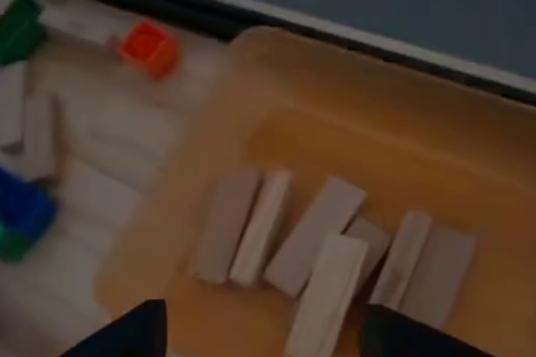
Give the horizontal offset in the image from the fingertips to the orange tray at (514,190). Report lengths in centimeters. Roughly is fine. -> right: 16 cm
